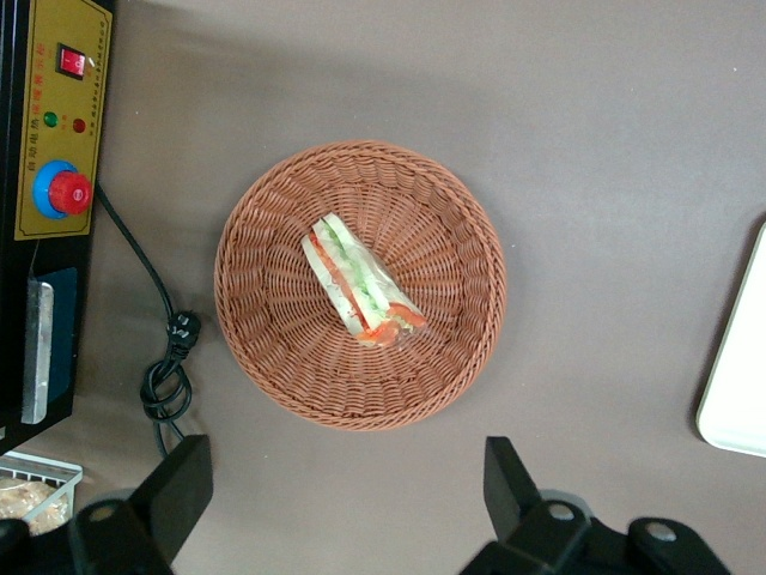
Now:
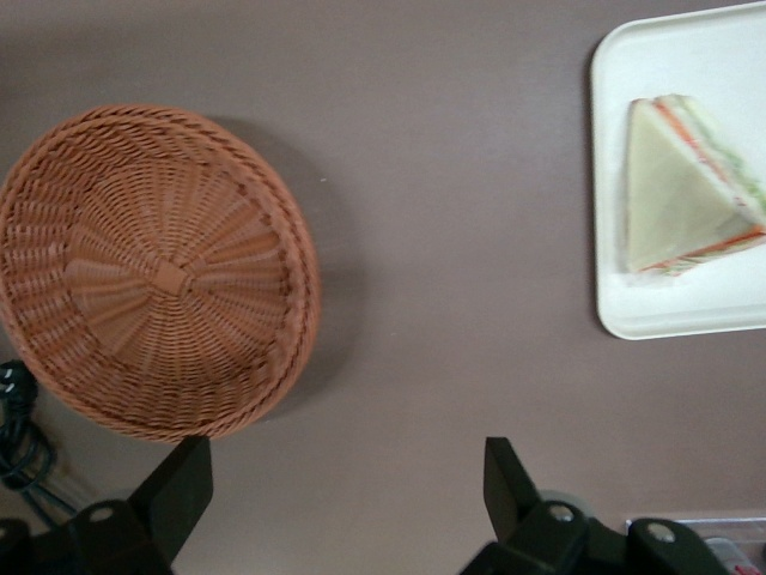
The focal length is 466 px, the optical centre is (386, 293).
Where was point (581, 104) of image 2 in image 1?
[741, 252]
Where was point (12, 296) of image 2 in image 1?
[231, 264]
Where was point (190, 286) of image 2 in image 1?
hidden
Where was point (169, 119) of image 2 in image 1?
[426, 168]
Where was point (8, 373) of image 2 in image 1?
[186, 321]
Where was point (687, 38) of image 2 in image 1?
out of view
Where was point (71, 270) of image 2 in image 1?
[272, 252]
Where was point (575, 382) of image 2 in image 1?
[657, 467]
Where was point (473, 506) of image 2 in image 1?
hidden
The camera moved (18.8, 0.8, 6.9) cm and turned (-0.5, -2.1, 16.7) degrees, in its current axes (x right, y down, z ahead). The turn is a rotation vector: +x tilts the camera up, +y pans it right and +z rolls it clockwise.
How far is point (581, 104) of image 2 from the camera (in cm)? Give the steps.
Match in image 1: (741, 252)
Lens distortion: small
With the camera's turn undone = (741, 252) rotated by (0.5, 2.1, -16.7) degrees = (741, 141)
Shift in x = 741 - 581 = 160 px
Pixels from centre = 741 - 386 = 355 px
Depth = (focal length * move right - pixels from centre * move ahead) / shift = (466 * 18.8 - 355 * 6.9) / 160 = (8760.8 - 2449.5) / 160 = 6311.3 / 160 = 39.4 cm
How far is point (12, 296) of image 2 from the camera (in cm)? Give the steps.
Match in image 1: (231, 264)
Lens distortion: small
With the camera's turn undone = (231, 264) rotated by (0.5, 2.1, -16.7) degrees = (247, 303)
Shift in x = 247 - 12 = 235 px
Pixels from centre = 247 - 386 = -139 px
Depth = (focal length * move right - pixels from centre * move ahead) / shift = (466 * 18.8 - (-139) * 6.9) / 235 = (8760.8 - (-959.1)) / 235 = 9719.9 / 235 = 41.4 cm
